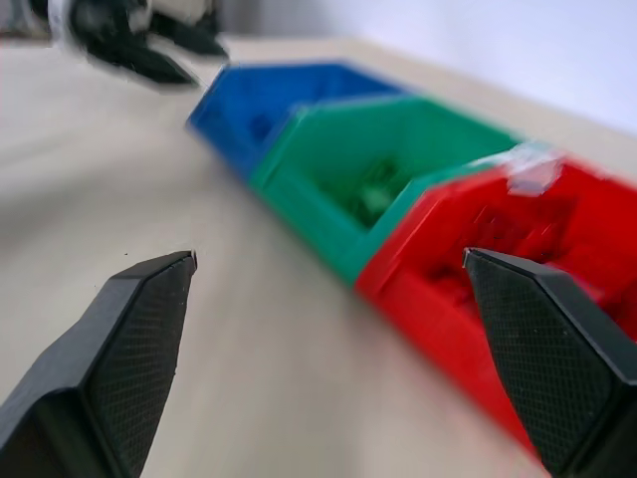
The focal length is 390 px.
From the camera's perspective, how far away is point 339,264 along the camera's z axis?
23.4 cm

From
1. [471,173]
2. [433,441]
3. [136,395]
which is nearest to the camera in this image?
[136,395]

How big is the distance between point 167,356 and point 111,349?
2.2 centimetres

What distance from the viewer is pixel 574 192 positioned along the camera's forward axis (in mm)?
266

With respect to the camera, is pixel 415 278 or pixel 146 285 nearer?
pixel 146 285

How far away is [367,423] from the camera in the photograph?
18.2 centimetres

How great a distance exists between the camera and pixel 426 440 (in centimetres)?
17.7

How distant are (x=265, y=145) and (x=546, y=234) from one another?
19.8 centimetres

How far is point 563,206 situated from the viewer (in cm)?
26.7

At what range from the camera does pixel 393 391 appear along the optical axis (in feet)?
0.64

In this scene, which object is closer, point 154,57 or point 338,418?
point 338,418

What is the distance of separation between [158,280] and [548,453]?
0.08m

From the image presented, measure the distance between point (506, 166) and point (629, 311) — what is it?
10.5 centimetres

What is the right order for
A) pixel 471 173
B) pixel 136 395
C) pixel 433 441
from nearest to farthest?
pixel 136 395 → pixel 433 441 → pixel 471 173

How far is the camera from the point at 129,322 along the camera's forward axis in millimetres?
66

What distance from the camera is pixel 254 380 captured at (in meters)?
0.20

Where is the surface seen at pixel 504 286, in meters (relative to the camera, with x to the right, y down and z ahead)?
(0.041, 0.010, 0.084)

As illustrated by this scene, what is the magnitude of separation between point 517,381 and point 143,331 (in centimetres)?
7.3

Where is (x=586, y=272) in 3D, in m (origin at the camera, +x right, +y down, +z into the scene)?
(0.161, 0.020, 0.229)

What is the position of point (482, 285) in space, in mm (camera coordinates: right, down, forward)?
(41, 12, 95)

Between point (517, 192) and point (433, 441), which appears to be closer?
point (433, 441)

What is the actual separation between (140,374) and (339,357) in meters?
0.15

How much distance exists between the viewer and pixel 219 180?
1.142 ft
